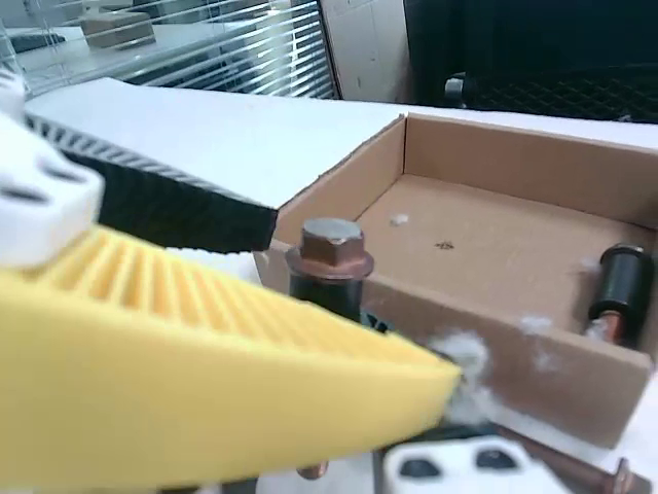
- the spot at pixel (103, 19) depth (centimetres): 82.6
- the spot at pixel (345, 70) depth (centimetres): 96.0
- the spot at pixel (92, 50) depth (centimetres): 85.9
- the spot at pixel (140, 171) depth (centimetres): 10.7
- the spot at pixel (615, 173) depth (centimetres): 25.1
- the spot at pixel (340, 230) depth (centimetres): 12.2
